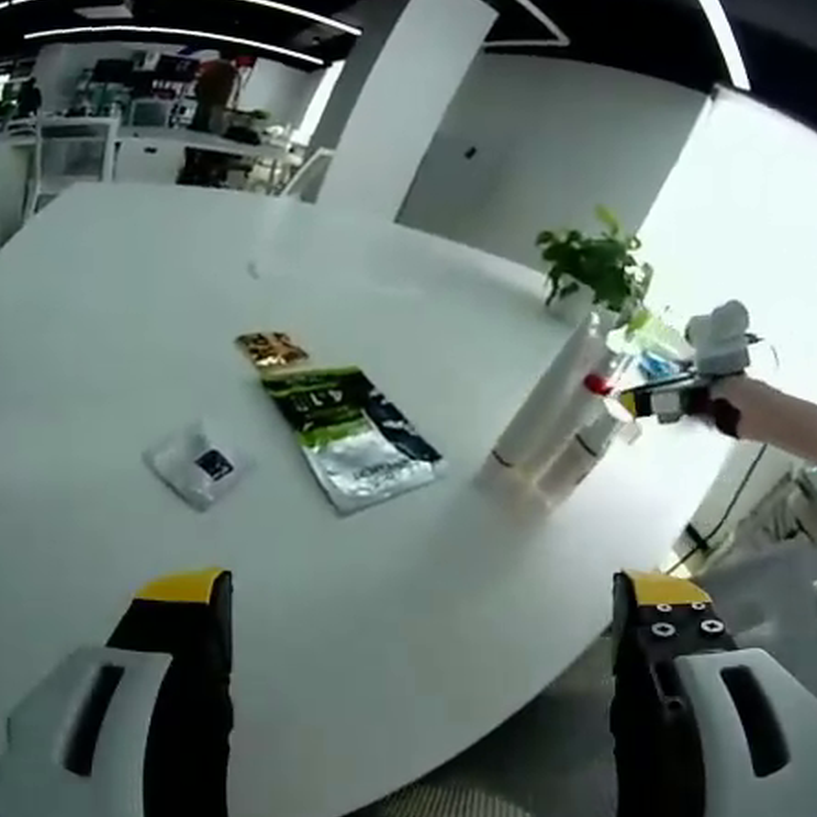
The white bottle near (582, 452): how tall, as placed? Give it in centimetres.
11.3 cm.

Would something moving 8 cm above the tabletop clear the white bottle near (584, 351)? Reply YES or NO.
NO.

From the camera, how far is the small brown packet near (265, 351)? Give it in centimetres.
37.4 cm.

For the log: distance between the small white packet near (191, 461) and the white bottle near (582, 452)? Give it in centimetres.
31.2 cm.

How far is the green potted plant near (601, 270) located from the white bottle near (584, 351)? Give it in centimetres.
82.3 cm.

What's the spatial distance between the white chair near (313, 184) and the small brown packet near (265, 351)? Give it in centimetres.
269.0 cm.

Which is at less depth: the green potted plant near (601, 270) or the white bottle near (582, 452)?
The white bottle.

